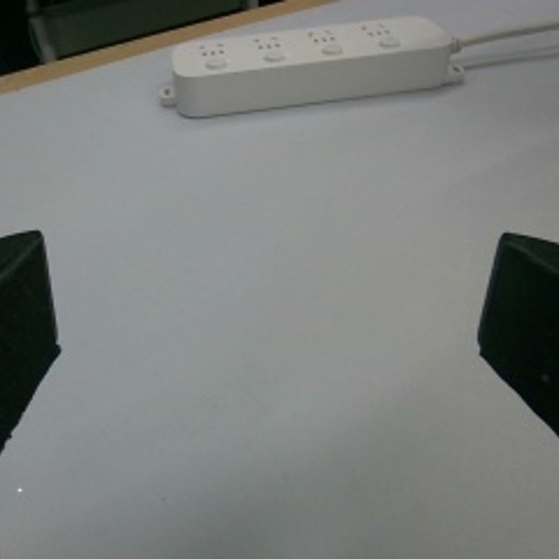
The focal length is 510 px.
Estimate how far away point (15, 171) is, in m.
0.340
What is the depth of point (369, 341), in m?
0.215
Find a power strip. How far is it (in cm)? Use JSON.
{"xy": [308, 64], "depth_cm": 35.3}
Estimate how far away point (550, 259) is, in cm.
8.3
